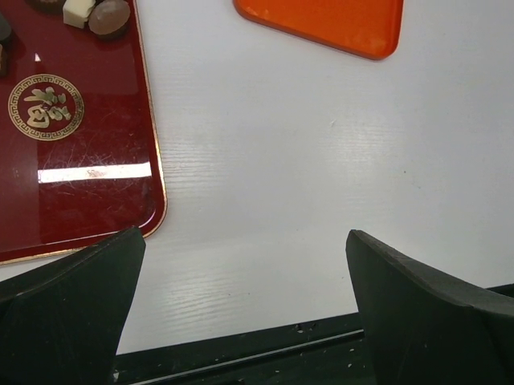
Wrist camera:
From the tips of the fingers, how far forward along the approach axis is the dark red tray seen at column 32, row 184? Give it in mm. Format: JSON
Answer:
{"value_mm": 97}
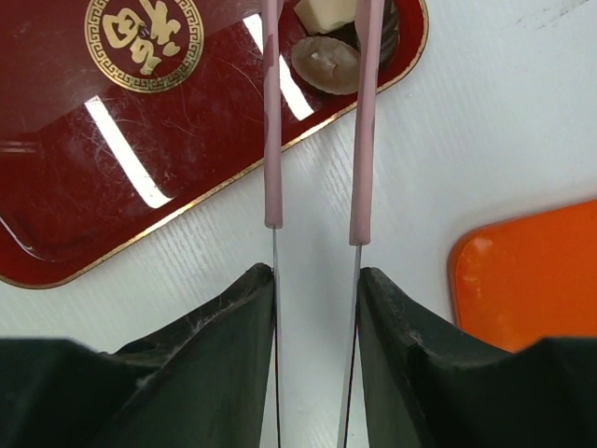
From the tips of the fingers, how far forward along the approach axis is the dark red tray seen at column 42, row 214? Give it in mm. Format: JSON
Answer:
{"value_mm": 50}
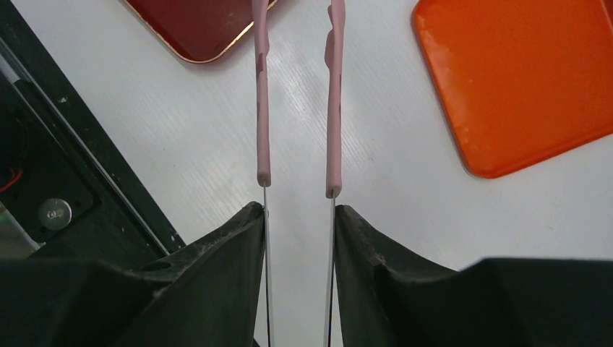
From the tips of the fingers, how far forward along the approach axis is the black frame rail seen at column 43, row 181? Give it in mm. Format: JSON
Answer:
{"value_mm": 95}
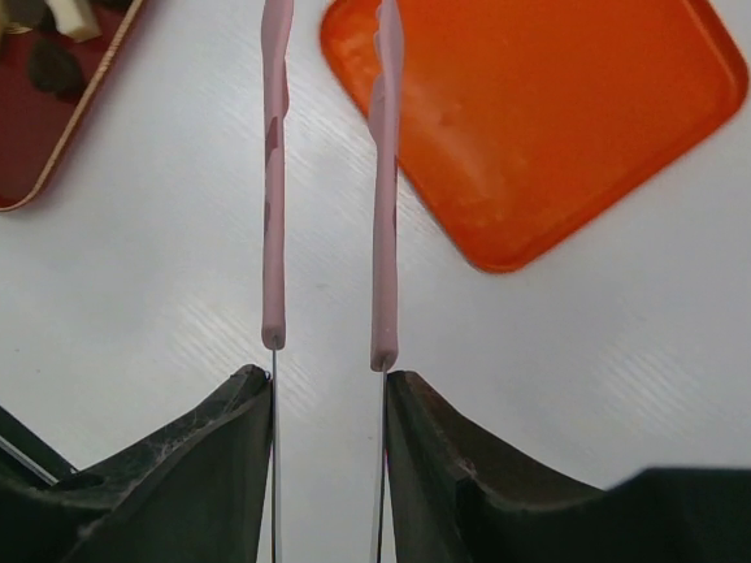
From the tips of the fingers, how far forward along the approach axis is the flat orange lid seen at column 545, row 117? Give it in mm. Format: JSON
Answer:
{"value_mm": 209}
